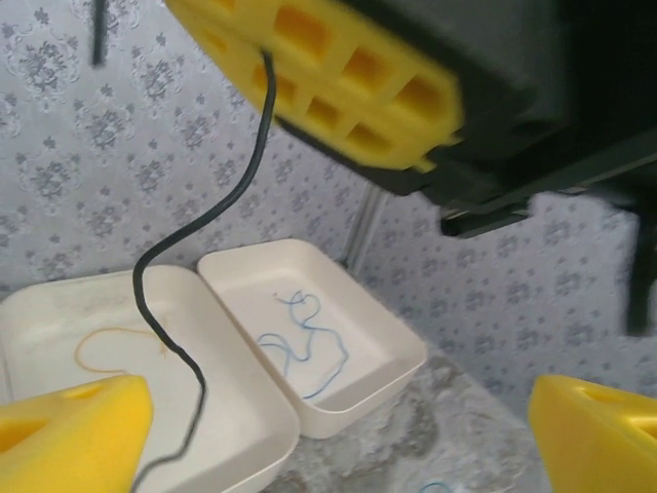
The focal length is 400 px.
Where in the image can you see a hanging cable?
(195, 221)

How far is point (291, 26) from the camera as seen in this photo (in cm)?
6.9

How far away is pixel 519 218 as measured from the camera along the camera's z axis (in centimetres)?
11.2

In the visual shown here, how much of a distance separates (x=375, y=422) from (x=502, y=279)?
1.157 feet

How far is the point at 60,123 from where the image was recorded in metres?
0.449

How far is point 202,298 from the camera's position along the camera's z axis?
0.625 meters

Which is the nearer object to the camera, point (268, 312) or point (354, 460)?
point (354, 460)

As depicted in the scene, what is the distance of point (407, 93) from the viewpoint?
72 millimetres

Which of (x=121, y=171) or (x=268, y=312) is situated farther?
(x=268, y=312)

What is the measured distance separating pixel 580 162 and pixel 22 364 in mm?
635

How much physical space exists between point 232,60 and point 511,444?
2.365 feet

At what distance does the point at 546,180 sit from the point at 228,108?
0.562 metres

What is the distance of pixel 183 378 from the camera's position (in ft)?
1.832

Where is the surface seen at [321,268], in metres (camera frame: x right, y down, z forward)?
(-0.023, 0.043, 0.804)

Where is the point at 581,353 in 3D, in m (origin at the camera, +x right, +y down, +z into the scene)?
(0.411, 0.177, 0.661)

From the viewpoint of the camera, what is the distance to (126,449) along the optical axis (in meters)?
0.086

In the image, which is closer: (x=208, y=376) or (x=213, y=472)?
(x=213, y=472)

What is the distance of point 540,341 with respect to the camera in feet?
2.320

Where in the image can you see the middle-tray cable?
[111,329]
